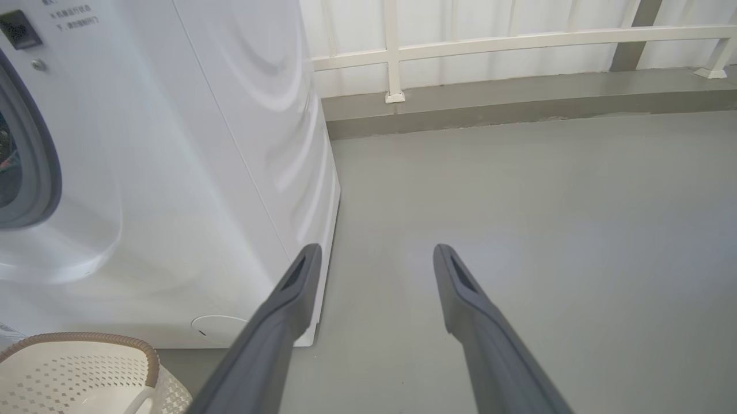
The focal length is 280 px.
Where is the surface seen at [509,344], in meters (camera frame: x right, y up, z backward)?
(0.033, -0.032, -0.066)

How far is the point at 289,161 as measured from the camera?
378 millimetres

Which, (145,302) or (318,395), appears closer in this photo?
(145,302)

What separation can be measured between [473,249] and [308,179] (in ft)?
1.088

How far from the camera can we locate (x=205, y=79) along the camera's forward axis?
21.2cm

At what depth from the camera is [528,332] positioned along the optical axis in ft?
1.353

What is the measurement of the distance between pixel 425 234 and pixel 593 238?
12.31 inches

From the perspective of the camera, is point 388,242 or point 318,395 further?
point 388,242

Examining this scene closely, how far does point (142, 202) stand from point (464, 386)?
42.2cm

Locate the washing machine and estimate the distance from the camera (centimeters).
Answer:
[172, 172], 21.3 centimeters

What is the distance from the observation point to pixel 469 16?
825 mm

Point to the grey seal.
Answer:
(42, 172)

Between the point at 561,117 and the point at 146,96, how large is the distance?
105.9 cm

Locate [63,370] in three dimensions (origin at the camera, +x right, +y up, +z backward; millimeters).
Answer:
(-450, -235, -381)

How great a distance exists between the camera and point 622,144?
29.30 inches

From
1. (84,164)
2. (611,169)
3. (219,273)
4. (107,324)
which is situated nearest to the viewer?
(84,164)

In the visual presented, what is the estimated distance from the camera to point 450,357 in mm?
400

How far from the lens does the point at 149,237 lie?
0.261 m

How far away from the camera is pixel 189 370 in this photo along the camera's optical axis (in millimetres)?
423
